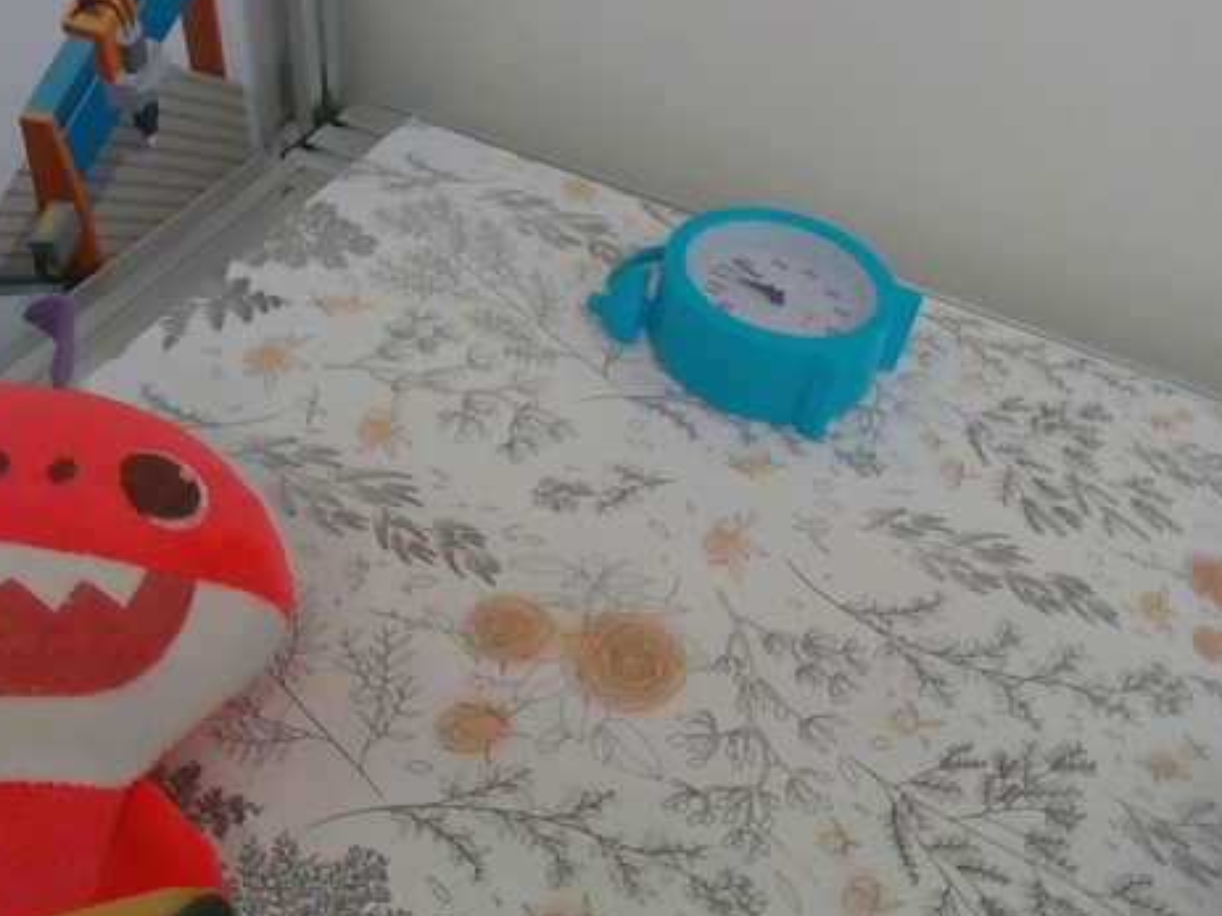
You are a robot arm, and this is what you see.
**Question:** From this view, does the blue alarm clock appear wider than 3in? True or false?
**Answer:** True.

**Question:** Seen from the wrist camera, is moving the red plush toward the blue alarm clock a move to the right or to the left?
**Answer:** Right.

**Question:** Is the blue alarm clock a place that the red plush reaches by moving closer to the camera or farther from the camera?
**Answer:** Farther.

